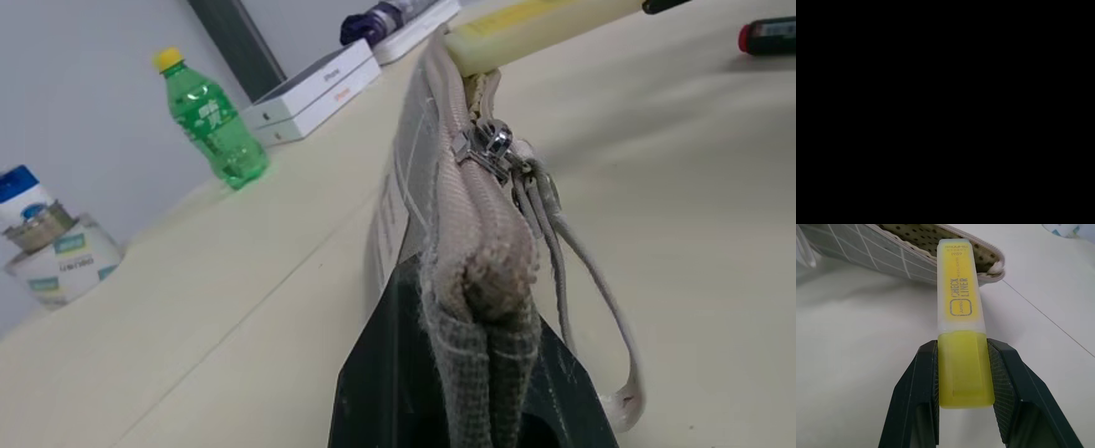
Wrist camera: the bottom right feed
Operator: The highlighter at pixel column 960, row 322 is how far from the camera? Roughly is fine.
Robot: Roughly 96mm
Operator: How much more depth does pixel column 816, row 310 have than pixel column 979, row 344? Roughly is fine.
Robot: Roughly 91mm
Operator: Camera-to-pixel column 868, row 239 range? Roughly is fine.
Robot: Roughly 155mm
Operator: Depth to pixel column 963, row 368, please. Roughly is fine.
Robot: Roughly 83mm
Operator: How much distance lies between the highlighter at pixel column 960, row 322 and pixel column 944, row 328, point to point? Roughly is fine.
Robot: Roughly 9mm
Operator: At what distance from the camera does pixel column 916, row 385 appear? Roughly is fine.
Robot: Roughly 63mm
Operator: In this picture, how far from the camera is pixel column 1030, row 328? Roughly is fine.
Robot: Roughly 233mm
